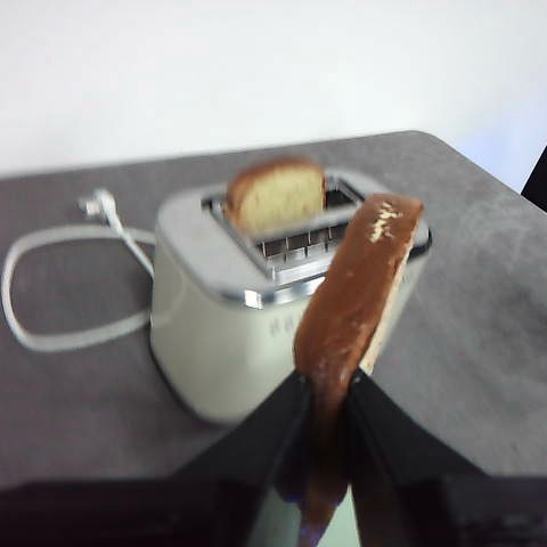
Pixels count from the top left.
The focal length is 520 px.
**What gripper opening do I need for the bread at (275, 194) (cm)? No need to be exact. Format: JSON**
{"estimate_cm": 6}

